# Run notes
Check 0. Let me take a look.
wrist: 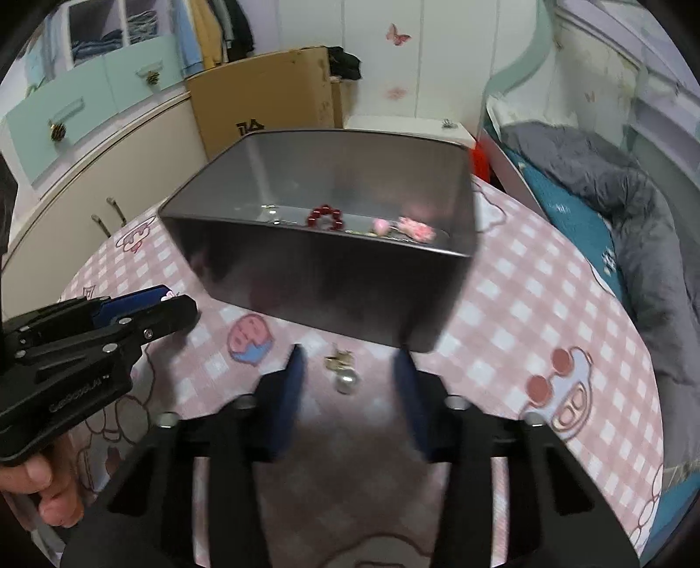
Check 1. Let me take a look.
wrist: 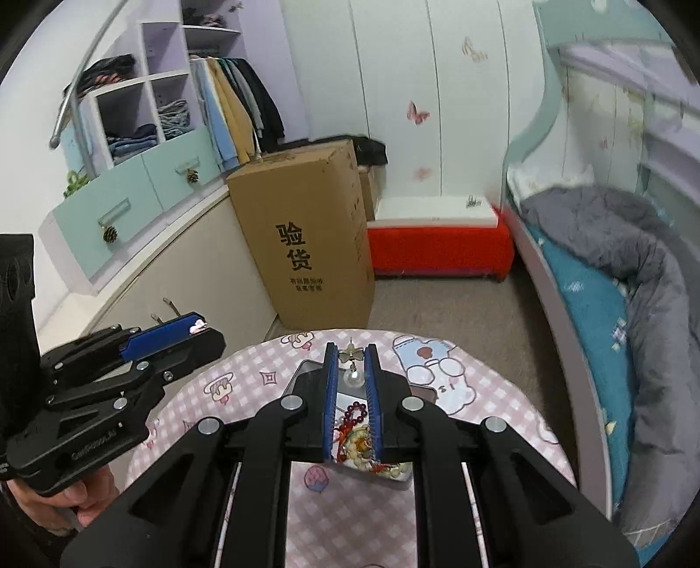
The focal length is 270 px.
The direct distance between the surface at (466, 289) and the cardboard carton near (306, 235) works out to 912 millimetres.
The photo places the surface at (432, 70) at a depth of 998 millimetres.
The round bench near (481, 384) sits 276 millimetres from the camera.
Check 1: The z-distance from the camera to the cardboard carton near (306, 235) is 990 millimetres.
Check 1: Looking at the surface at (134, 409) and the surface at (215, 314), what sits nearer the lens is the surface at (134, 409).
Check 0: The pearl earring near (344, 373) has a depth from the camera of 123 millimetres.
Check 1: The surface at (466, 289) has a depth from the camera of 1379 millimetres.
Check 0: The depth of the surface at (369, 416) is 109 millimetres.
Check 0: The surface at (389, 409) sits 111 millimetres from the camera.
